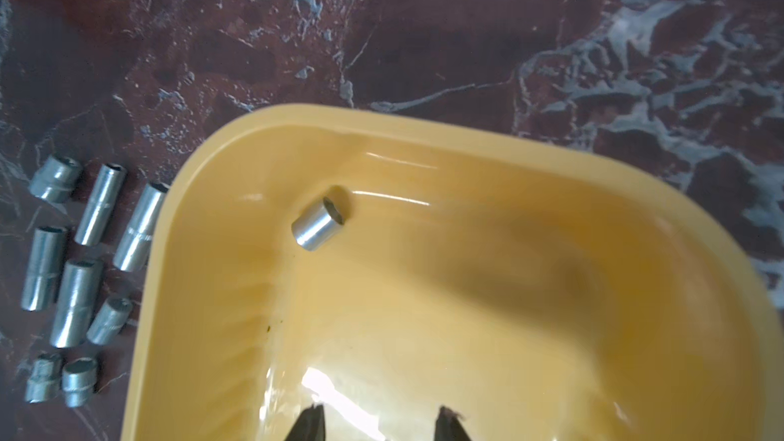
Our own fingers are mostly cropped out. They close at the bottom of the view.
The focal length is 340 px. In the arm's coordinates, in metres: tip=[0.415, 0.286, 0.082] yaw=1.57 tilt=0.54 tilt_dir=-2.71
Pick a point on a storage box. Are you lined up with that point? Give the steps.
Storage box: pixel (499, 343)
Going straight down, the gripper lands at: (408, 357)
Gap right in the picture ≈ 0.038 m
Gap up in the picture ≈ 0.009 m
Picture right, in the arm's axes = (cos(yaw), sin(yaw)) = (cos(1.57), sin(1.57)) = (0.001, 1.000)
Picture up, in the arm's axes = (-sin(yaw), cos(yaw)) = (-1.000, 0.001)
Move = gap right · picture right + gap up · picture up = 0.038 · (0.001, 1.000) + 0.009 · (-1.000, 0.001) = (-0.009, 0.038) m
Goal = tip + move = (0.415, 0.286) + (-0.009, 0.038) = (0.406, 0.324) m
Distance to move = √((-0.009)² + 0.038²) = 0.039 m
Lined up (within 0.02 m)? 0.039 ≥ 0.02, so no
